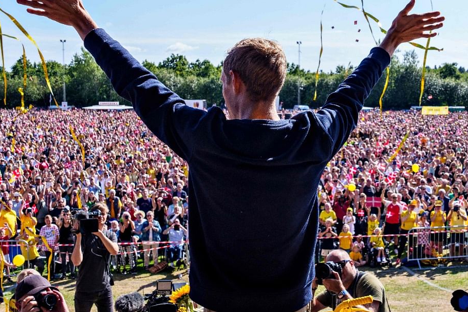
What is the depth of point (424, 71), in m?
3.194
